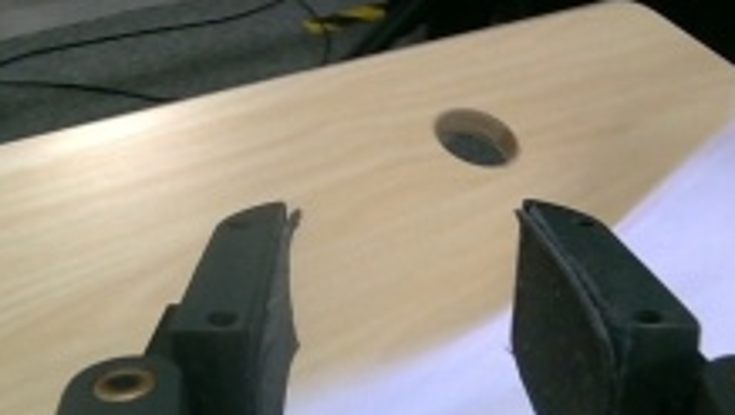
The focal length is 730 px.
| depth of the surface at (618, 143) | 45 cm. |
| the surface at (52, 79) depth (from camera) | 134 cm. |
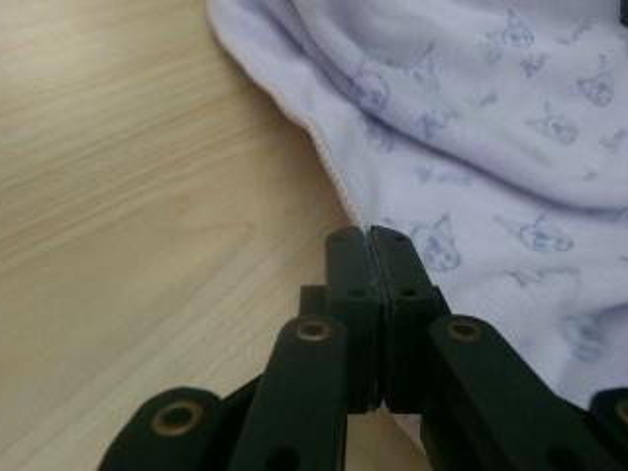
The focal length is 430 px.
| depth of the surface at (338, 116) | 16 cm. |
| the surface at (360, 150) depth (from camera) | 15 cm. |
